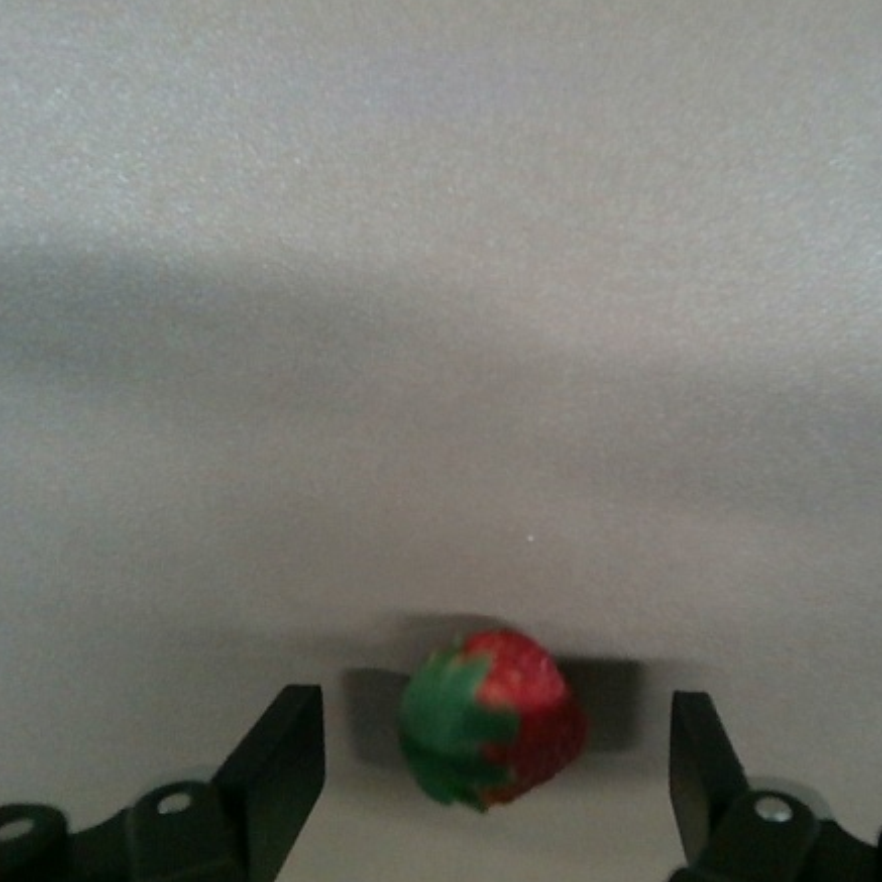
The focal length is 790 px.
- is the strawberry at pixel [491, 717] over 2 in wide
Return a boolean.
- false
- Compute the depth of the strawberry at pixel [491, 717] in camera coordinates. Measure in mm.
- 139 mm
